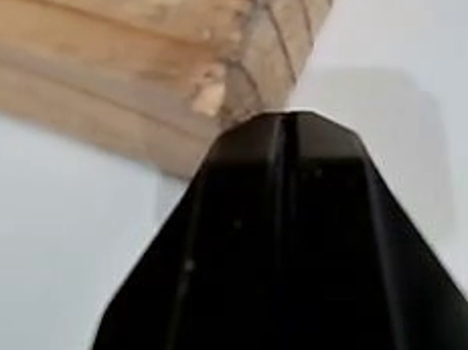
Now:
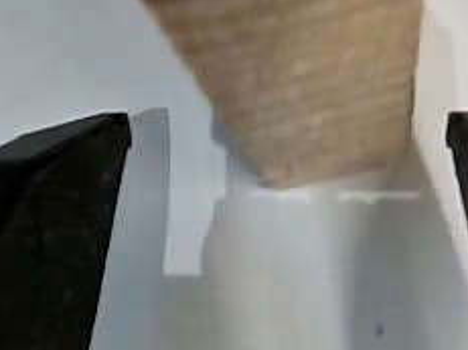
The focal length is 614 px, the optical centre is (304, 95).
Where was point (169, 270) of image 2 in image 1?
out of view
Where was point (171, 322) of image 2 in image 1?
out of view
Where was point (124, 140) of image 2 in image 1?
on the gripper
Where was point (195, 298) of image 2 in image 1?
out of view
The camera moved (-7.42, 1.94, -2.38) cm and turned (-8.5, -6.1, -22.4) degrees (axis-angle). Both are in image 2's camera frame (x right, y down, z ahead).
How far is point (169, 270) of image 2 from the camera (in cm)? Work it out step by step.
In image 1: out of view, so can't triangulate
Depth ≈ 10.3 cm
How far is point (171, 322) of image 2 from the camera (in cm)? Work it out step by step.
In image 1: out of view, so can't triangulate
Depth ≈ 10.0 cm
